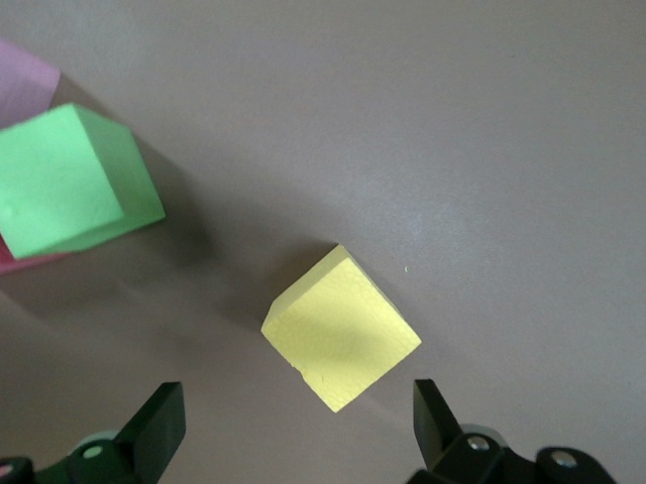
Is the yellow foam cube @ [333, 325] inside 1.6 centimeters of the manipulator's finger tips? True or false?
False.
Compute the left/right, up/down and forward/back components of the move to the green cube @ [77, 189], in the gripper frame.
10.8 centimeters left / 8.3 centimeters up / 3.2 centimeters forward.
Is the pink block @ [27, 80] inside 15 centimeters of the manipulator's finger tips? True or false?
False.
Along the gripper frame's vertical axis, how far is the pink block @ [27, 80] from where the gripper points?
15.1 centimeters up.
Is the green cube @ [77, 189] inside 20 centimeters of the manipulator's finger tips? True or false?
True.
